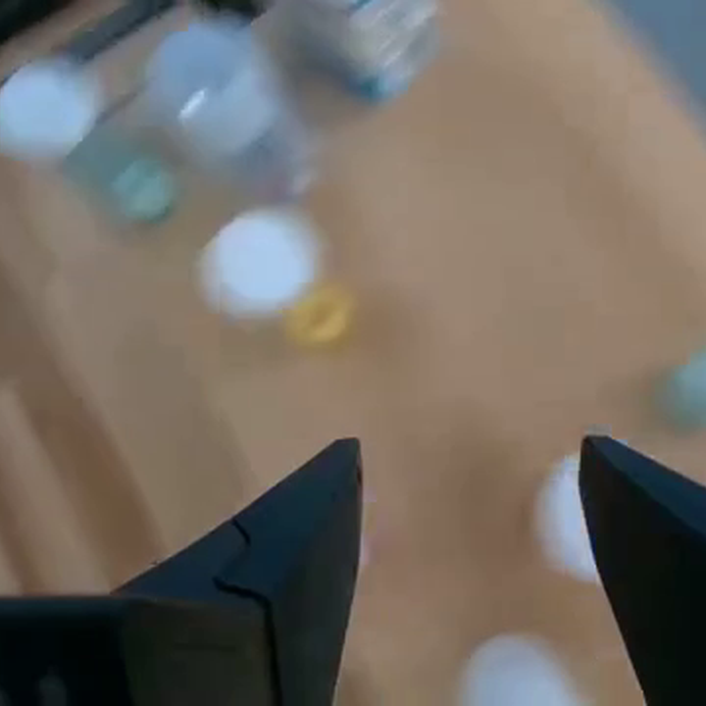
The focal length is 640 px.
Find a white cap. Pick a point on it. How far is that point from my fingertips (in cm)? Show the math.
Where the fingertips would meet: pixel (481, 463), depth ≈ 10.9 cm
White cap: pixel (48, 100), depth ≈ 17.8 cm
Ahead = object depth - fingertip depth = 17.8 - 10.9 = 6.9 cm
Right of the fingertips ≈ -11.6 cm
Down from the fingertips ≈ -9.1 cm
Distance = √(ahead² + right² + down²) = √(6.9² + (-11.6)² + (-9.1)²) = 16.3 cm
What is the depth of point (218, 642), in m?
0.048
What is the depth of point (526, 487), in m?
0.206
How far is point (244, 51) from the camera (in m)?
0.176
